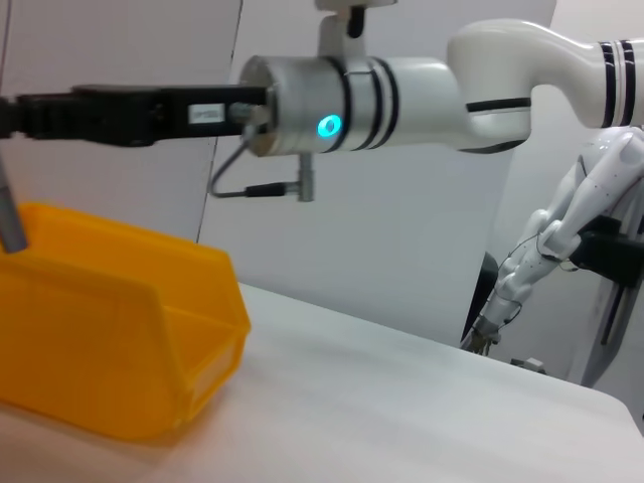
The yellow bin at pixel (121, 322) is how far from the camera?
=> It's about 40.3 cm away.
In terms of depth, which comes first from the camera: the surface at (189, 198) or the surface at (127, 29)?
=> The surface at (127, 29) is nearer the lens.
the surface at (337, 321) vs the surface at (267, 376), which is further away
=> The surface at (337, 321) lies farther out.
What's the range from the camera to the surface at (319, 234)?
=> Its depth is about 86.1 cm.
